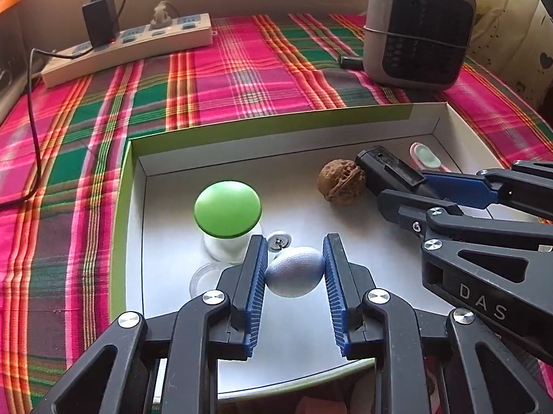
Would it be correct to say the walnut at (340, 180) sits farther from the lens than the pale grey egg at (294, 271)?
yes

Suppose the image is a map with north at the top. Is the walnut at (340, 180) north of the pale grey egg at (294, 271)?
yes

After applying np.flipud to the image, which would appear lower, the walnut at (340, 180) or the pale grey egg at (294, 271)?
the walnut

